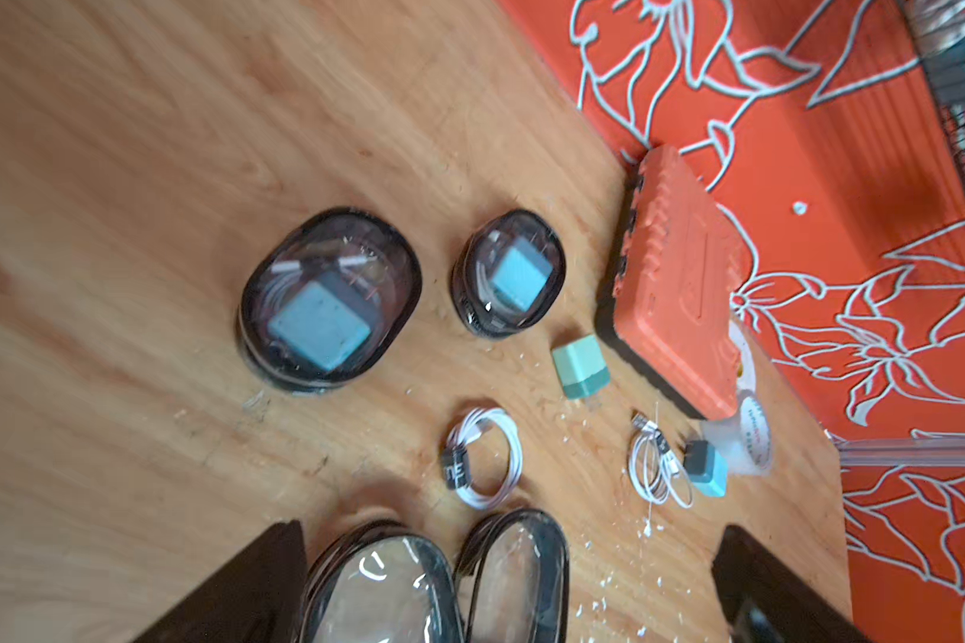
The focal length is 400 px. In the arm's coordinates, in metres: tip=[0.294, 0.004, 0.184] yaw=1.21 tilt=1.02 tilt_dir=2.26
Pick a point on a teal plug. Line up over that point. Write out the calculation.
Teal plug: at (579, 363)
Where the gripper would land: (324, 510)
Error right in the image ≈ 0.181 m
Error up in the image ≈ 0.101 m
Image right, in the arm's axes = (cos(yaw), sin(yaw)) = (cos(1.21), sin(1.21)) = (0.353, 0.936)
Image up, in the arm's axes = (-sin(yaw), cos(yaw)) = (-0.936, 0.353)
Move = error right · image right + error up · image up = 0.181 · (0.353, 0.936) + 0.101 · (-0.936, 0.353) = (-0.031, 0.205) m
Target = tip + move = (0.294, 0.004) + (-0.031, 0.205) = (0.263, 0.209) m
Distance to move = √((-0.031)² + 0.205²) = 0.207 m
Lined up before the move (within 0.02 m)? 0.207 ≥ 0.02, so no
